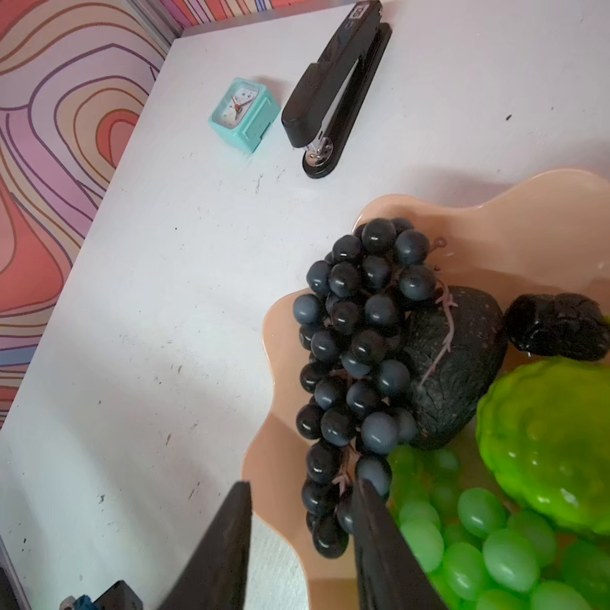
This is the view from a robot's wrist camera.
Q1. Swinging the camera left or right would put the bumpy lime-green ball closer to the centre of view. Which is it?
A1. right

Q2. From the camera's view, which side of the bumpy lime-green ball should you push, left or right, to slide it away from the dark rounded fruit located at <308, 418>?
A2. left

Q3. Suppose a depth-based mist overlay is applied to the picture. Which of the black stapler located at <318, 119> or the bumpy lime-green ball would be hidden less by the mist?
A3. the bumpy lime-green ball

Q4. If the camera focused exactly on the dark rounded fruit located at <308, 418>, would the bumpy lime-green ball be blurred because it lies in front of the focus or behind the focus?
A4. in front of the focus

